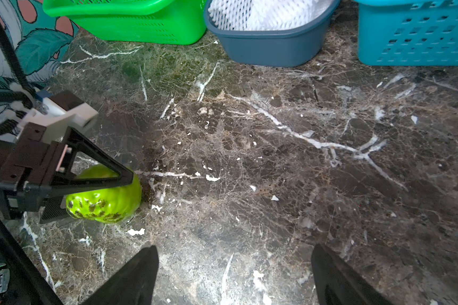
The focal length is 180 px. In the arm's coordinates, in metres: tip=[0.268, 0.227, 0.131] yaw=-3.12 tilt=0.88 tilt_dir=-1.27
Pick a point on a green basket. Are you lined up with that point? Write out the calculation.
Green basket: at (169, 7)
Spot straight below the gripper: (265, 242)
Error right in the picture ≈ -0.099 m
Error up in the picture ≈ 0.274 m
Picture right, in the arm's axes = (cos(yaw), sin(yaw)) = (cos(-3.12), sin(-3.12)) = (-1.000, -0.022)
Picture up, in the arm's axes = (-sin(yaw), cos(yaw)) = (0.022, -1.000)
Move = error right * picture right + error up * picture up = -0.099 * (-1.000, -0.022) + 0.274 * (0.022, -1.000) = (0.105, -0.272) m
Goal = tip + move = (0.268, 0.227) + (0.105, -0.272) = (0.373, -0.045) m
Distance to move = sqrt(0.105^2 + (-0.272)^2) = 0.292 m
Lined up (within 0.02 m)? 0.292 >= 0.02, so no
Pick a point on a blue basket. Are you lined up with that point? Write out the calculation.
Blue basket: at (417, 28)
Spot straight below the gripper: (265, 242)
Error right in the picture ≈ 0.148 m
Error up in the picture ≈ 0.162 m
Picture right, in the arm's axes = (cos(yaw), sin(yaw)) = (cos(-3.12), sin(-3.12)) = (-1.000, -0.022)
Picture up, in the arm's axes = (-sin(yaw), cos(yaw)) = (0.022, -1.000)
Move = error right * picture right + error up * picture up = 0.148 * (-1.000, -0.022) + 0.162 * (0.022, -1.000) = (-0.144, -0.165) m
Goal = tip + move = (0.268, 0.227) + (-0.144, -0.165) = (0.124, 0.062) m
Distance to move = sqrt((-0.144)^2 + (-0.165)^2) = 0.219 m
Lined up (within 0.02 m)? 0.219 >= 0.02, so no
